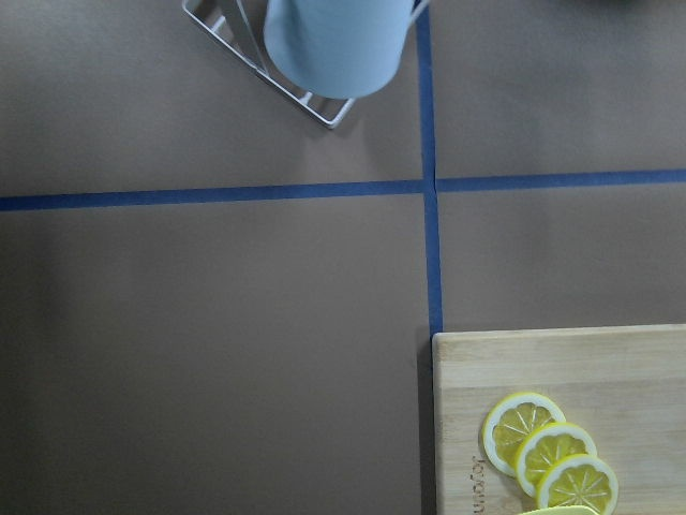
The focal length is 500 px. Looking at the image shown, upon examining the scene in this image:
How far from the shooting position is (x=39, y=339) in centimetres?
35.6

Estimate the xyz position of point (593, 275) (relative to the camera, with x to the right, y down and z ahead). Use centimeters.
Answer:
(18.1, 1.1, 36.2)

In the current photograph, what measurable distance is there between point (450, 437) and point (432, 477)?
0.038 m

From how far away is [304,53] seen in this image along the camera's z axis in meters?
0.245

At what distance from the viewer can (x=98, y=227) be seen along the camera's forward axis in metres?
0.356

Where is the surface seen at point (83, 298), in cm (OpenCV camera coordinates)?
(-18.6, 2.7, 35.6)

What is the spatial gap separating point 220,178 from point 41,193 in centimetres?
12.8

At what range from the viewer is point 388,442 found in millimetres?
360

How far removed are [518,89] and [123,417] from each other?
0.369 meters

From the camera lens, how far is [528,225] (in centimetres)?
36.1

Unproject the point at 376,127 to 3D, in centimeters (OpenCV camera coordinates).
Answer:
(2.4, -9.6, 35.8)

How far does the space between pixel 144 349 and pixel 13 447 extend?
118 mm

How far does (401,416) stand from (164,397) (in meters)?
0.171

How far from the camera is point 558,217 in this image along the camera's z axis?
0.361m

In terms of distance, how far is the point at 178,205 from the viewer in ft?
1.171

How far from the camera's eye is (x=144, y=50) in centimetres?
35.5

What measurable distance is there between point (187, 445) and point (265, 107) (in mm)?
249

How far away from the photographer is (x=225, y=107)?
357 millimetres
